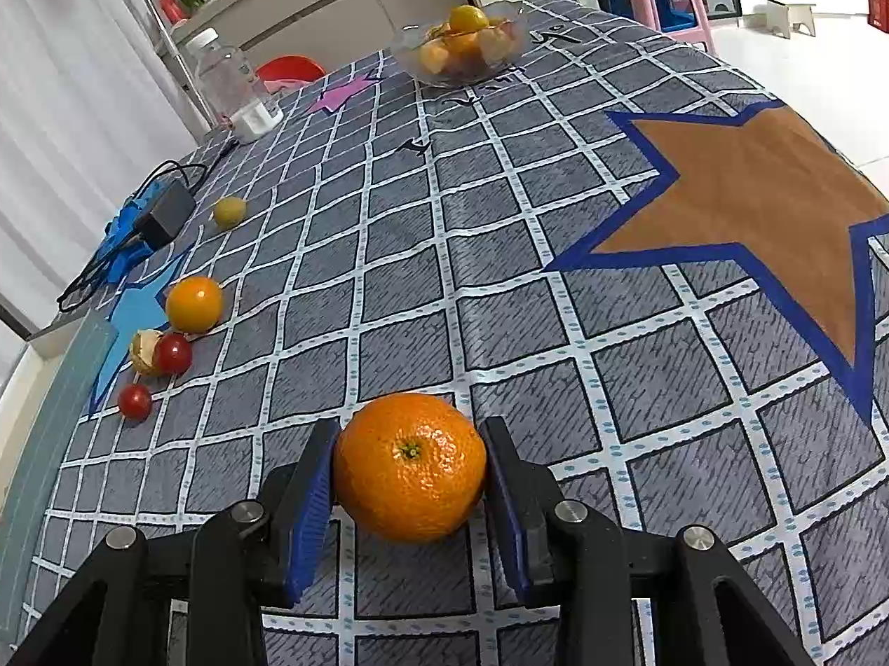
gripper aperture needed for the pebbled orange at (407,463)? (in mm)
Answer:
about 36 mm
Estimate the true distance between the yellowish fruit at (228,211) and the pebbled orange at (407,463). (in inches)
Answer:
about 11.2 in
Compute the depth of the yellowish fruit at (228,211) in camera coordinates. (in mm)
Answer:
about 310 mm
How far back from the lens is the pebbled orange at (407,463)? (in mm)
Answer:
about 92 mm
